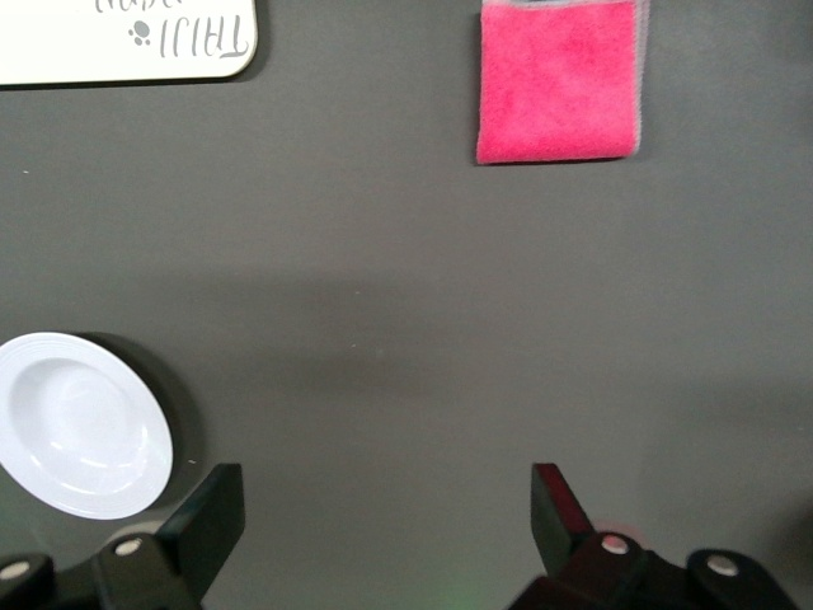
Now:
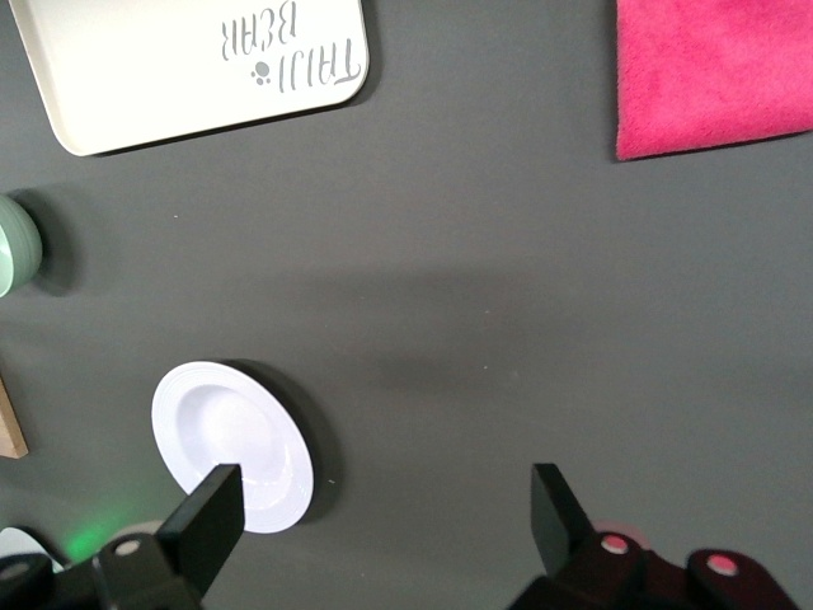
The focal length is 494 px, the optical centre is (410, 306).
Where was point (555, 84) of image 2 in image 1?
[429, 90]
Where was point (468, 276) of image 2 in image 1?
[341, 258]
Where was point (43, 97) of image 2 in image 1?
out of view
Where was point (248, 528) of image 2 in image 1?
[94, 515]
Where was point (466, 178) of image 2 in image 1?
[345, 165]
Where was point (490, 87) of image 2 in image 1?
[372, 83]
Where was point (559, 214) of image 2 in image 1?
[426, 207]
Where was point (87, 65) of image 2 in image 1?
out of view
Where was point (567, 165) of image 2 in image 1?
[435, 164]
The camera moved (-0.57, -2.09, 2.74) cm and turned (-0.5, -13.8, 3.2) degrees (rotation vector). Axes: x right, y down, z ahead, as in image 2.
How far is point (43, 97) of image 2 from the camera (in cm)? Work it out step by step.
In image 1: out of view, so can't triangulate
Depth by eye ≈ 51.3 cm
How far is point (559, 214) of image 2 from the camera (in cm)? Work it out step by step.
In image 1: (426, 207)
Lens distortion: small
With the camera's turn undone = (426, 207) rotated by (0.5, 13.8, -3.2) degrees = (542, 195)
Parallax in y = 195 - 214 = -19 px
Pixels from centre = 195 - 306 = -111 px
Depth = (focal length * move down - pixels from centre * move ahead) / parallax = (494 * (-2.09) - (-111) * 2.74) / (-19) = (-1032.46 - (-304.14)) / (-19) = -728.32 / (-19) = 38.3 cm
